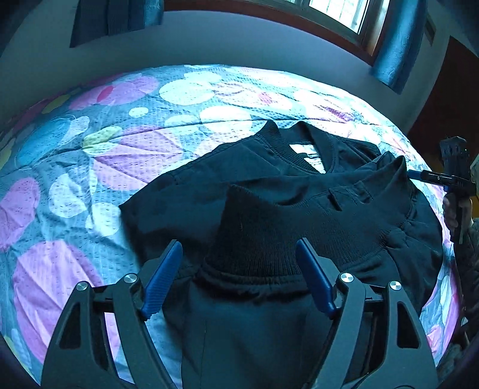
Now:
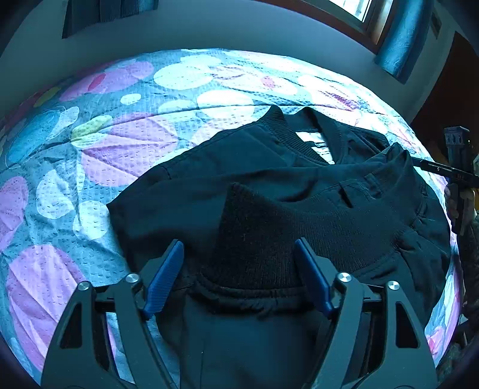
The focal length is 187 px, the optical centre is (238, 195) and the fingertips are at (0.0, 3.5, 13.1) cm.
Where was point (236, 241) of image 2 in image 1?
[235, 237]
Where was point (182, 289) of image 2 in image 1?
[186, 277]
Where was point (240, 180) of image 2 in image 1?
[239, 185]
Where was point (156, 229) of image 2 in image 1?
[164, 227]
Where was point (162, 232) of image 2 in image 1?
[170, 230]
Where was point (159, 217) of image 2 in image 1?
[167, 217]
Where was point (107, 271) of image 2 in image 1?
[117, 264]
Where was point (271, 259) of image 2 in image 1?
[266, 251]
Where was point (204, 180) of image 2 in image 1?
[206, 186]
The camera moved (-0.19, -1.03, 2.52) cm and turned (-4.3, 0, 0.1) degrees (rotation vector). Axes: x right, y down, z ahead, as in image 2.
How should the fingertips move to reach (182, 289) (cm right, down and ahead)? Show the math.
In image 1: (186, 277)
Lens distortion: too large to triangulate
Depth by eye ≈ 11.3 cm
Right of the camera ≈ -3.9 cm
Down from the camera ≈ 6.6 cm
From the fingertips = (right, down, depth) - fingertips = (-3.9, 6.6, 11.3) - (0.0, 3.5, 13.1) = (-3.9, 3.1, -1.8) cm
If I closed now, would that point be between the fingertips? no
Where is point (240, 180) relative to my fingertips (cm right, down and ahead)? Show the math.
In image 1: (239, 185)
Lens distortion: small
Without the rotation = (239, 185) rotated by (4.3, 0, -0.1) degrees = (239, 171)
Parallax in y = 171 - 180 = -9 px, too small to triangulate
Depth by eye ≈ 17.9 cm
Right of the camera = (x - centre x) * depth / focal length = (240 - 238) * 17.9 / 187 = 0.2 cm
Down from the camera = (y - centre y) * depth / focal length = (180 - 195) * 17.9 / 187 = -1.4 cm
From the fingertips = (right, down, depth) - fingertips = (0.2, -1.4, 17.9) - (0.0, 3.5, 13.1) = (0.2, -4.9, 4.8) cm
If I closed now, would that point be between the fingertips? no
